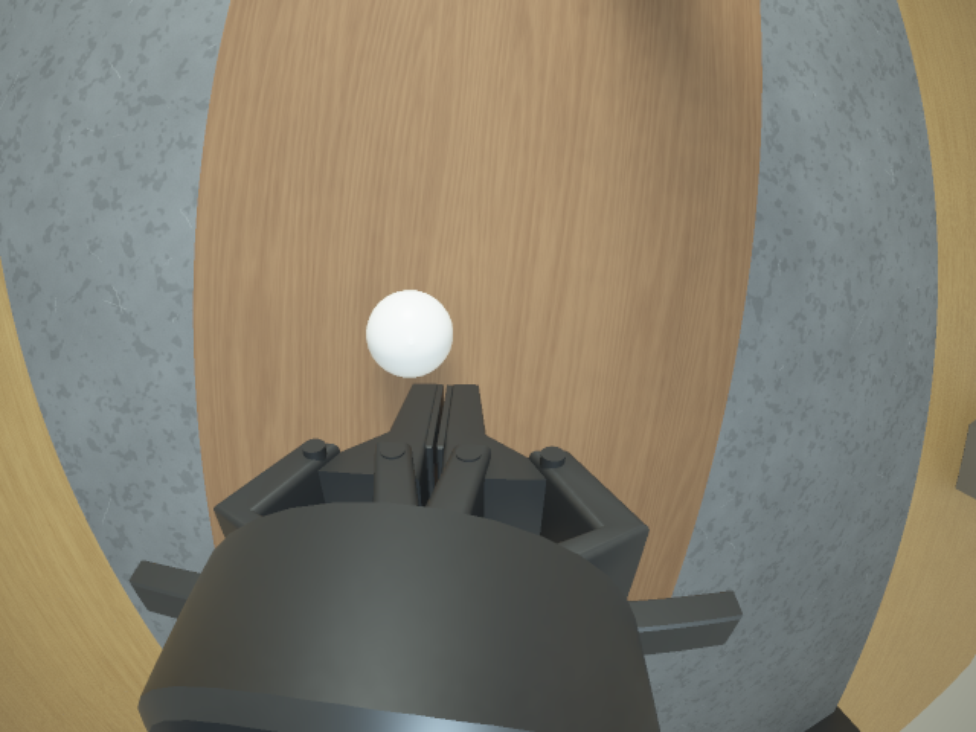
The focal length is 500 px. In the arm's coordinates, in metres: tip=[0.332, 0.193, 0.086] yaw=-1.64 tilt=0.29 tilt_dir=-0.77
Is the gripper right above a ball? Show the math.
Ball: pixel (409, 334)
Where the gripper would land: (422, 339)
Offset right in the image ≈ -0.005 m
Offset up in the image ≈ 0.003 m
Image right, in the arm's axes = (cos(yaw), sin(yaw)) = (cos(-1.64), sin(-1.64)) = (-0.069, -0.998)
Image up, in the arm's axes = (-sin(yaw), cos(yaw)) = (0.998, -0.069)
Move = offset right * image right + offset up * image up = -0.005 * (-0.069, -0.998) + 0.003 * (0.998, -0.069) = (0.003, 0.005) m
New position = tip + move = (0.332, 0.193) + (0.003, 0.005) = (0.335, 0.198) m
Distance to move = sqrt(0.003^2 + 0.005^2) = 0.006 m
Lined up (within 0.02 m)? 0.006 < 0.02, so yes
